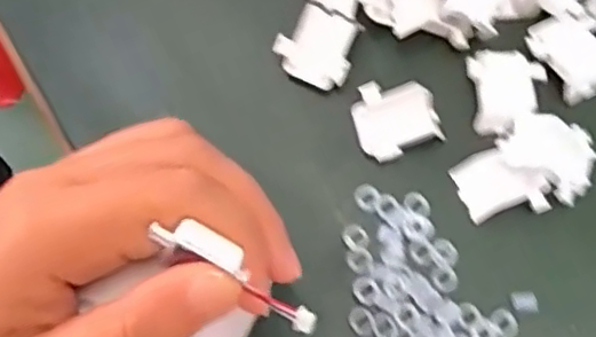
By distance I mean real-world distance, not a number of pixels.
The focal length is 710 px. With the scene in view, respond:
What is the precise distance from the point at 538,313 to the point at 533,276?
0.014 m

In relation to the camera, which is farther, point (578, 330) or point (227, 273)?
point (578, 330)

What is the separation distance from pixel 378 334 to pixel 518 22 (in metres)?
0.143

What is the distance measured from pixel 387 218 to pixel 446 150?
0.038 metres

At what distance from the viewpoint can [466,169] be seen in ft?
0.908

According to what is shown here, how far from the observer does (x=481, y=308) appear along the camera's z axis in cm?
26.4

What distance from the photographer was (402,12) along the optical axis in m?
0.292

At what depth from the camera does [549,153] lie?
271 millimetres

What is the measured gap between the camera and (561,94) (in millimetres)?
284

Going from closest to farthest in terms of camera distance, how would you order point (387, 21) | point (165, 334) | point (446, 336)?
point (165, 334), point (446, 336), point (387, 21)

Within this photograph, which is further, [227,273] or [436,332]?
[436,332]

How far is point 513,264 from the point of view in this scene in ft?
0.882

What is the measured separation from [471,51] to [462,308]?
0.105 metres

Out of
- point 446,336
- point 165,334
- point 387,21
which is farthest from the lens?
point 387,21

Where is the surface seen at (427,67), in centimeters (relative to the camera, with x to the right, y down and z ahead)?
(5.4, -4.2, 29.2)

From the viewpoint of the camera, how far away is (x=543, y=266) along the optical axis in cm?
26.8

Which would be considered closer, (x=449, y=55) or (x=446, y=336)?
(x=446, y=336)

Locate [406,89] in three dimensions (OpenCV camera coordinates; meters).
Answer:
(0.043, -0.031, 0.278)

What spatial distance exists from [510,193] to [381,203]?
0.166 feet

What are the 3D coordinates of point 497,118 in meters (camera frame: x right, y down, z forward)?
(0.080, -0.020, 0.278)

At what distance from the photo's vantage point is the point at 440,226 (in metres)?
0.276

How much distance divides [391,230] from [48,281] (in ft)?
0.418

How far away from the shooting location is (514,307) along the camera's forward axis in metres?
0.263
